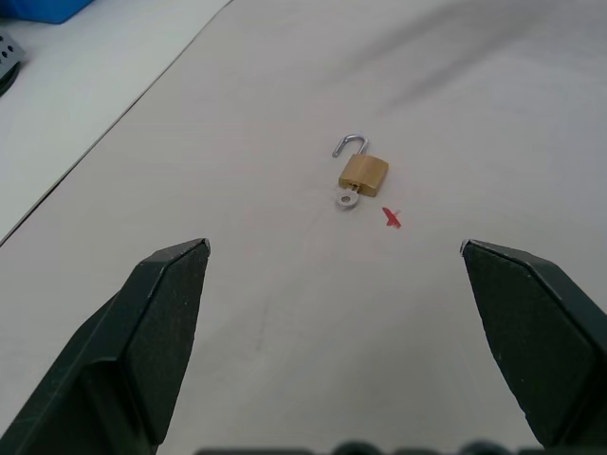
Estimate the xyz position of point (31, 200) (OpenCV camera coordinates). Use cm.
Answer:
(-17.7, -1.9, 24.0)

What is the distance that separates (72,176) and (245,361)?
0.182 m

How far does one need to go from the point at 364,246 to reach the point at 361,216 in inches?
0.82

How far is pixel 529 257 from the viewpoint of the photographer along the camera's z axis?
81mm

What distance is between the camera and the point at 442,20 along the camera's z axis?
0.328m

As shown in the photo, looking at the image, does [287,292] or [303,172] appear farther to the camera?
[303,172]

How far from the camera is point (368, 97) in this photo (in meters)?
0.275

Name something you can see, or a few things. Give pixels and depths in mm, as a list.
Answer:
- brass padlock (363, 172): 222 mm
- key (347, 197): 220 mm

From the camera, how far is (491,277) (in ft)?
0.294

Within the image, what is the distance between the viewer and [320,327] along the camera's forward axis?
17.3cm

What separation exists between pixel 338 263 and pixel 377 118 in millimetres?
121

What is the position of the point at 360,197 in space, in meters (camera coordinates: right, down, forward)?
(0.033, -0.019, 0.220)

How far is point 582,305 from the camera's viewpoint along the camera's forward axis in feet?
0.216

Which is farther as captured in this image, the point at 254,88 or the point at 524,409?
the point at 254,88

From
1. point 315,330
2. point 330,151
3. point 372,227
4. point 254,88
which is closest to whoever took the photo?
point 315,330

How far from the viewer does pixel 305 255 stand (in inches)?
7.87

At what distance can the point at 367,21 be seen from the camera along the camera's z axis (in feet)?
1.115

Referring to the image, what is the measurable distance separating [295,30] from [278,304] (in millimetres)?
272
